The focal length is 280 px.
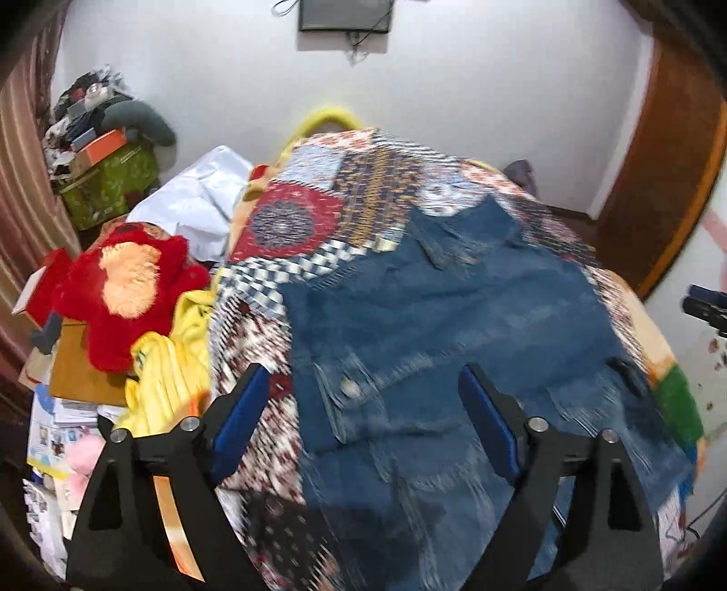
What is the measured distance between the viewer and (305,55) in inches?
36.44

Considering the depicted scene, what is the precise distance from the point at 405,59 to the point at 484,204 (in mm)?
1121

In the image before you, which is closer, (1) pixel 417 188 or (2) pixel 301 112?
(1) pixel 417 188

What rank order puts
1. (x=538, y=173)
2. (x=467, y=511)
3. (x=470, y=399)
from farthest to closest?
(x=538, y=173) > (x=467, y=511) > (x=470, y=399)

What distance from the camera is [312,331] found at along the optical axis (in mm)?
313

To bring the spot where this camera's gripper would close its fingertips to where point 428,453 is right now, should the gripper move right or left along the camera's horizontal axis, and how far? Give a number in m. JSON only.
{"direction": "right", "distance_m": 0.063}

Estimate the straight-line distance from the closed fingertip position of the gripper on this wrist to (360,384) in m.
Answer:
0.160

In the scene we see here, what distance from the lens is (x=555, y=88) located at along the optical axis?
3.330 feet

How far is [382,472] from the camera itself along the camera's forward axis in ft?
0.756

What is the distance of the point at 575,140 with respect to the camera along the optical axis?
1264 millimetres

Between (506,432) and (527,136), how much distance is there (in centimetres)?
183.2

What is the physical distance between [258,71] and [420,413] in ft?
4.806

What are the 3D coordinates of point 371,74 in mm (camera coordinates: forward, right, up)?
(1040, 33, 1040)

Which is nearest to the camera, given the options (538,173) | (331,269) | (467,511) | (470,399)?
(470,399)

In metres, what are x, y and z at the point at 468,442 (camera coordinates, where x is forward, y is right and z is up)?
(0.238, 0.105, -0.151)

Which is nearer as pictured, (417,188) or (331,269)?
(331,269)

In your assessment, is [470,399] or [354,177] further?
[354,177]

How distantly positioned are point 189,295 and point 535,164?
6.357ft

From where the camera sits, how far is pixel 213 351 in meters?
0.270

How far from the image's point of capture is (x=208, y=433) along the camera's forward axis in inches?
2.62

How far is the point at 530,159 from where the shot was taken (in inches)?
55.47

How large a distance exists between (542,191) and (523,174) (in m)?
0.444

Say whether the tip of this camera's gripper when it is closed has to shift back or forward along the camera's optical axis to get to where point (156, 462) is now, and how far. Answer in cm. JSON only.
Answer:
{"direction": "back", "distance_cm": 7.9}

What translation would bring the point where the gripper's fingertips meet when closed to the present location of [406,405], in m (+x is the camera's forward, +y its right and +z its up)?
(0.139, 0.044, -0.082)

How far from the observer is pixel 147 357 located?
0.884 ft

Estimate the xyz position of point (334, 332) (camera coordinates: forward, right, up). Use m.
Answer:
(0.315, -0.034, -0.046)

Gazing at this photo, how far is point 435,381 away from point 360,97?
4.434ft
